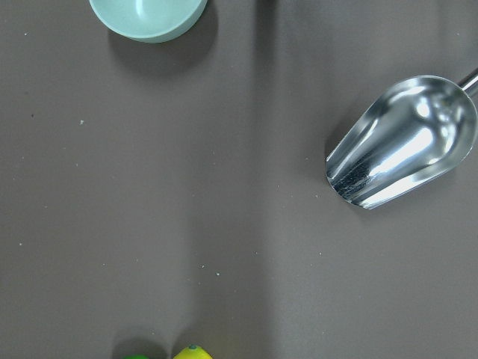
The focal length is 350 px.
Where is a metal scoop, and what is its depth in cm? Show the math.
Pixel: (419, 130)
Endpoints: (386, 91), (430, 179)
Apparent size = √((430 - 386)² + (179 - 91)²) = 98 px
Actual size ≈ 9.8 cm
Depth = focal length · actual size / apparent size = 350 · 9.8 / 98 = 35.0 cm
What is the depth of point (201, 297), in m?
0.400
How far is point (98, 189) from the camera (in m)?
0.419
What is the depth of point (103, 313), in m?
0.418
